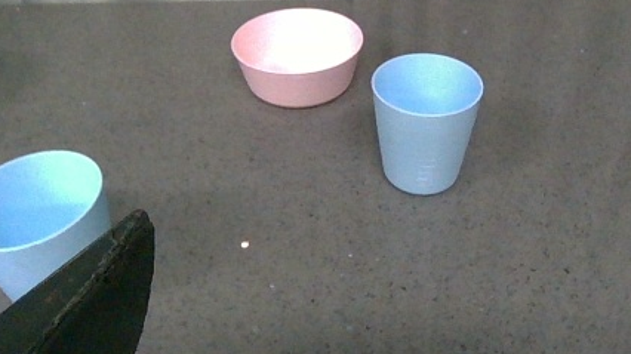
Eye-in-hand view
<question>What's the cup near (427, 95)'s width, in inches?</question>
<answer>The cup near (427, 95): about 2.6 in.</answer>
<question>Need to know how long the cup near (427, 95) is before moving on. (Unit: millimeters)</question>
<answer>It measures roughly 104 mm.</answer>
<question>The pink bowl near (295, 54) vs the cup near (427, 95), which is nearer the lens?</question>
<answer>The cup, by the look of it.</answer>
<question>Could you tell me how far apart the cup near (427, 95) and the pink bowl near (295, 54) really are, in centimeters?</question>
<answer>Estimated: 18.9 cm.</answer>
